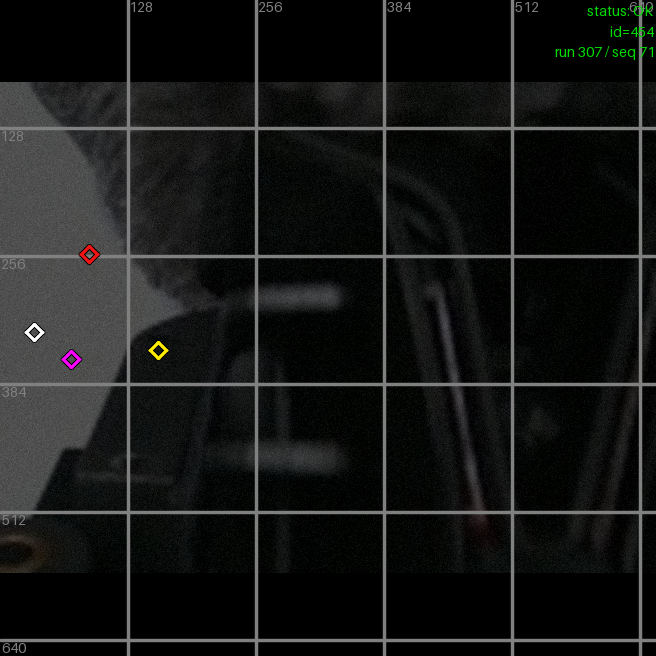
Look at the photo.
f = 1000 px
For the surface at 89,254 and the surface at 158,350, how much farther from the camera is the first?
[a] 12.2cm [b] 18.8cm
[a]
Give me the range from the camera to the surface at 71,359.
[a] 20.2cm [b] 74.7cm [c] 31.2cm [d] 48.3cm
[a]
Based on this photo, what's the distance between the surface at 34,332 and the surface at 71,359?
1.0cm
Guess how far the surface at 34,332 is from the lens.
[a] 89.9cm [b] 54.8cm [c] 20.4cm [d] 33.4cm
[c]
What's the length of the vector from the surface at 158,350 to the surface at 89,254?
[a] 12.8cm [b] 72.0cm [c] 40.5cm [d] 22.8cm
[a]
